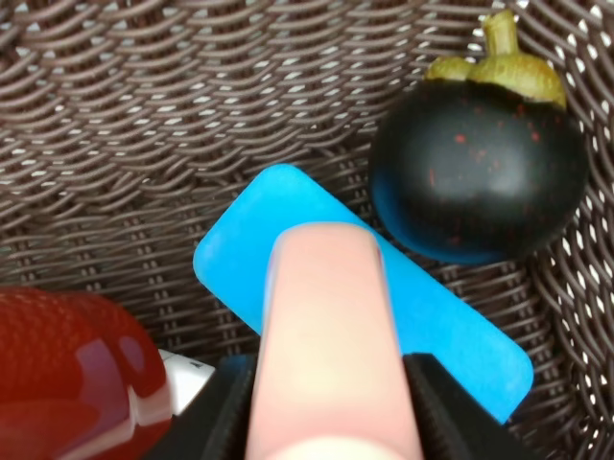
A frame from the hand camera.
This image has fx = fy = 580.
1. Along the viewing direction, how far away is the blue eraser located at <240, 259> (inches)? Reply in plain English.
The camera is 7.7 inches from the blue eraser located at <240, 259>.
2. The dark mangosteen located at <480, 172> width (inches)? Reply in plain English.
Close to 2.5 inches.
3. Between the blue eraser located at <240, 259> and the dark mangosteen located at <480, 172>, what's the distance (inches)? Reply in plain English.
It's about 3.3 inches.
